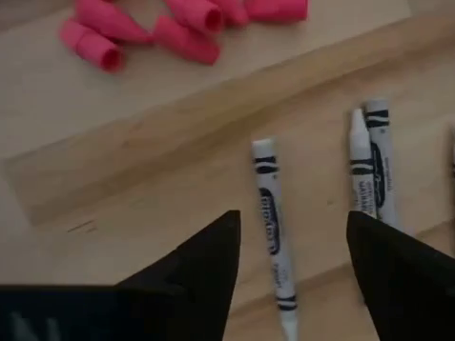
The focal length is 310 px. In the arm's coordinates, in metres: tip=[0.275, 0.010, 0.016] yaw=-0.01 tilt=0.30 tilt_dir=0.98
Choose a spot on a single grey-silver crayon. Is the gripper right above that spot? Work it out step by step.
Single grey-silver crayon: pixel (273, 231)
Where the gripper would land: (283, 212)
Gap right in the image ≈ -0.005 m
Gap up in the image ≈ -0.008 m
Image right, in the arm's axes = (cos(yaw), sin(yaw)) = (cos(-0.01), sin(-0.01)) = (1.000, -0.010)
Image up, in the arm's axes = (-sin(yaw), cos(yaw)) = (0.010, 1.000)
Move = gap right × image right + gap up × image up = -0.005 × (1.000, -0.010) + (-0.008) × (0.010, 1.000) = (-0.005, -0.008) m
Goal = tip + move = (0.275, 0.010) + (-0.005, -0.008) = (0.270, 0.002) m
Length of the move = √((-0.005)² + (-0.008)²) = 0.009 m
Lined up (within 0.02 m)? 0.009 < 0.02, so yes
